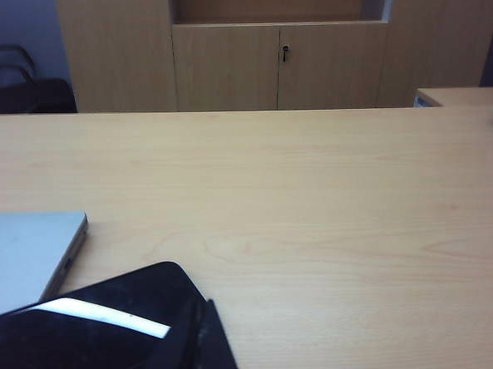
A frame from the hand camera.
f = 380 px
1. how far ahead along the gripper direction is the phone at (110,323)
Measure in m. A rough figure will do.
0.11m
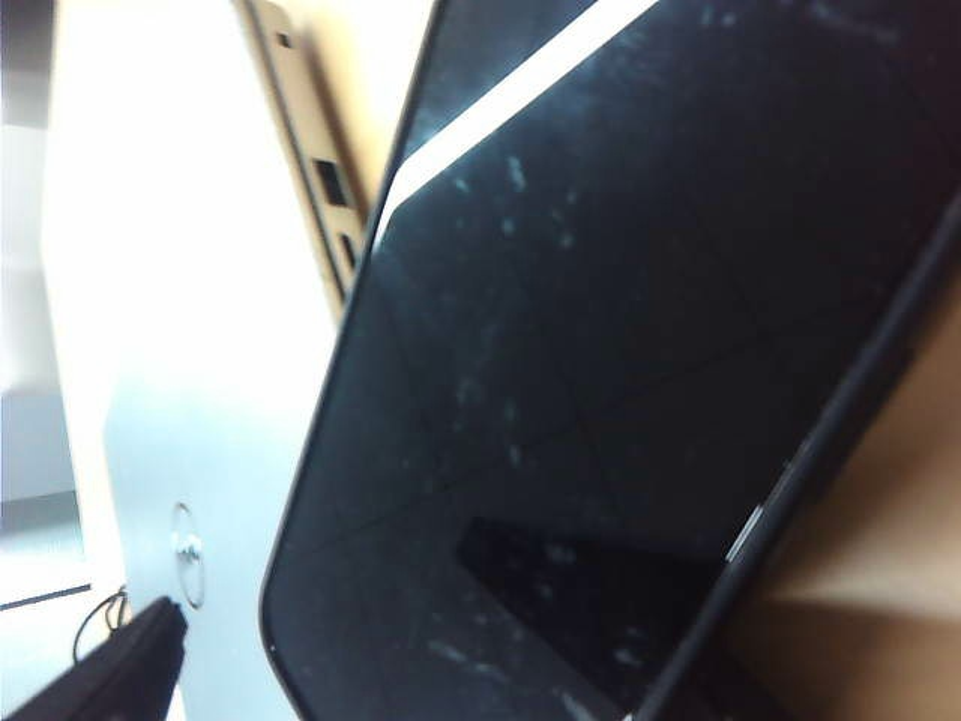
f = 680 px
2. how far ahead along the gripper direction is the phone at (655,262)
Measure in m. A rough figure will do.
0.01m
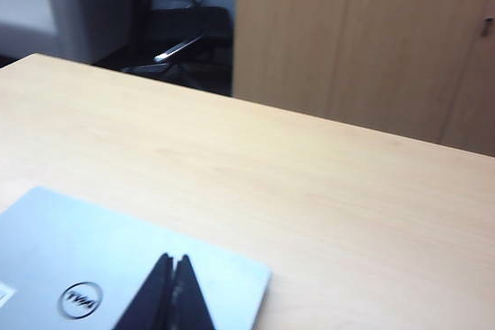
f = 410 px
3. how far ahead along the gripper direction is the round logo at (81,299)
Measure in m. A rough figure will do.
0.18m
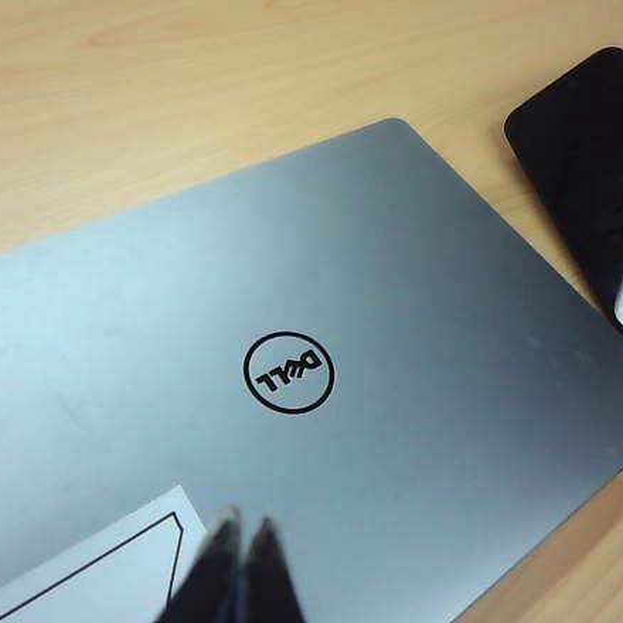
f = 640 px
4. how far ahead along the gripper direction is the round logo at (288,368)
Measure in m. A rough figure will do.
0.16m
